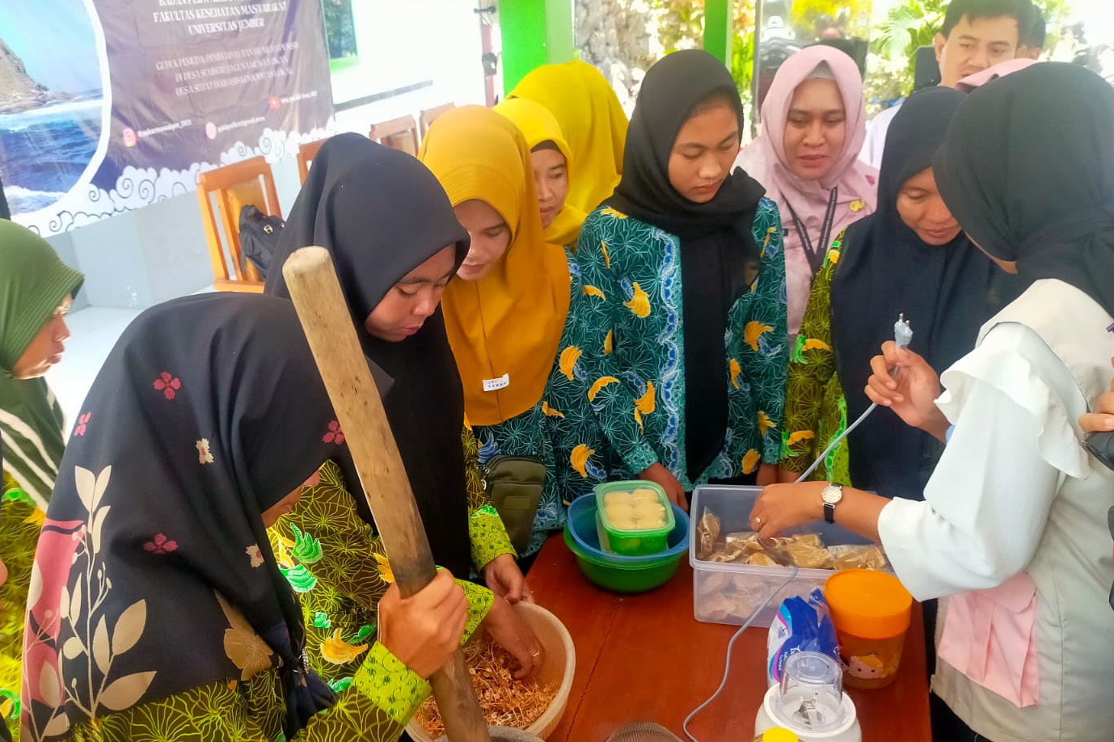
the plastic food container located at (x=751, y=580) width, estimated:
32 cm
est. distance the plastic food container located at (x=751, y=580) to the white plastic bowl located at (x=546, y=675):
37 cm
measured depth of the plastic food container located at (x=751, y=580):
161 cm
